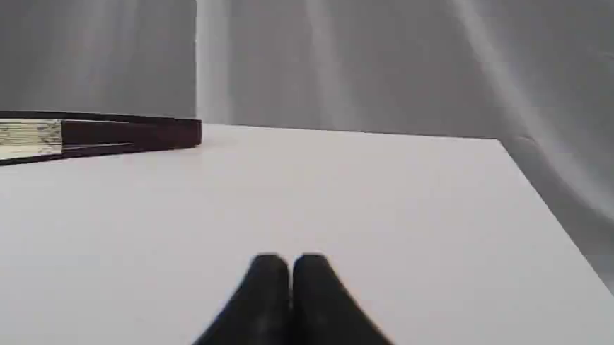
The real-world distance between the surface at <464, 261> and the surface at <199, 298> is approximately 205 mm.
The camera sees the surface at <464, 261> at a depth of 502 mm.
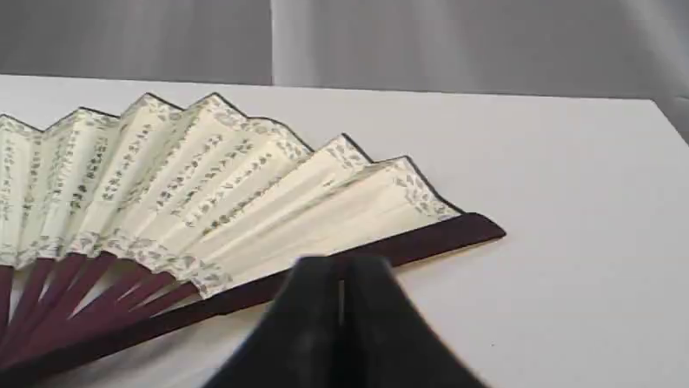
The real-world distance between the surface at <202, 133> and the surface at <538, 170> is approximately 245 mm.
The camera sees the surface at <202, 133> at a depth of 562 mm.
